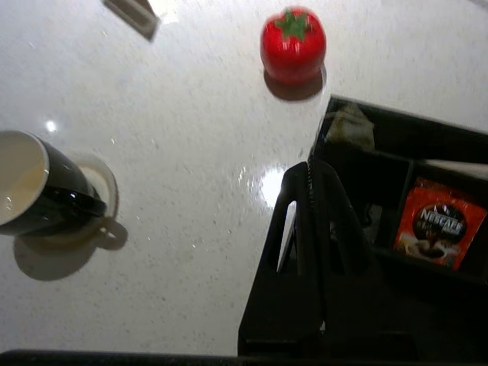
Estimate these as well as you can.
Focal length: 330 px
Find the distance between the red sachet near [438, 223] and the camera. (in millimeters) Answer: The red sachet near [438, 223] sits 294 mm from the camera.
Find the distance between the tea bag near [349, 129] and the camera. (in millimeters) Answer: The tea bag near [349, 129] sits 275 mm from the camera.
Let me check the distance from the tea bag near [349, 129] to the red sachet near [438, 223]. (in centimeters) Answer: The real-world distance between the tea bag near [349, 129] and the red sachet near [438, 223] is approximately 11.8 cm.
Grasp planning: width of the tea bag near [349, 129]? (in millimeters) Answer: From the image, the width of the tea bag near [349, 129] is estimated at 36 mm.
